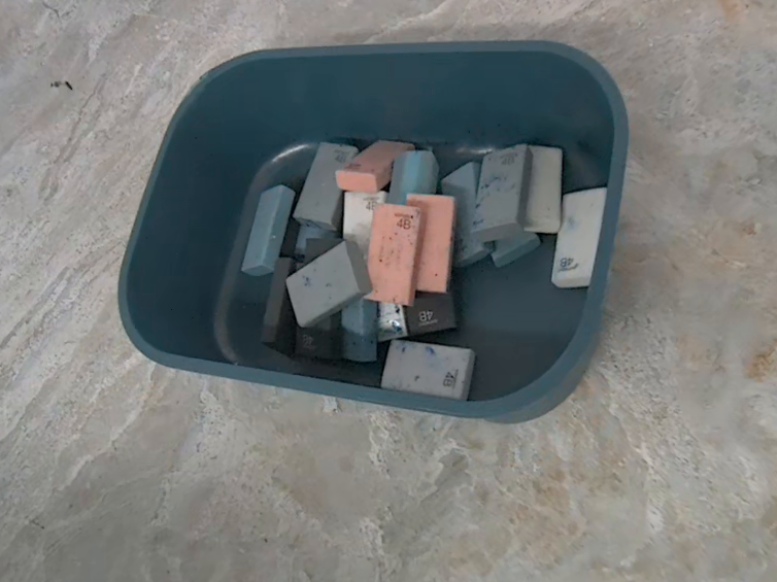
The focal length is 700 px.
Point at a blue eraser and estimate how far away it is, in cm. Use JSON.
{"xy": [274, 205], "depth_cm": 37.8}
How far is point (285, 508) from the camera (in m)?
0.361
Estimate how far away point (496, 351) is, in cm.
34.6
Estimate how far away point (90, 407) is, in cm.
41.9
